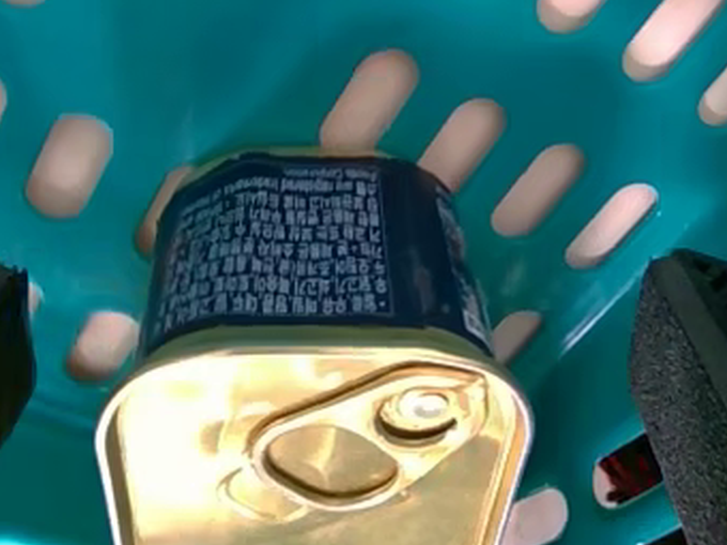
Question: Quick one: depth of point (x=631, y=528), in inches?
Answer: 6.0 inches from the camera.

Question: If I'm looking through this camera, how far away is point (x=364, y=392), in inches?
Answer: About 4.3 inches.

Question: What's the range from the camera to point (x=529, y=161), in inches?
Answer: It's roughly 5.8 inches from the lens.

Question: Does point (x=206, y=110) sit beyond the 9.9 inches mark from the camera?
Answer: Nope

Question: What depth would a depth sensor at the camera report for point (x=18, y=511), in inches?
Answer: Its depth is about 6.7 inches.

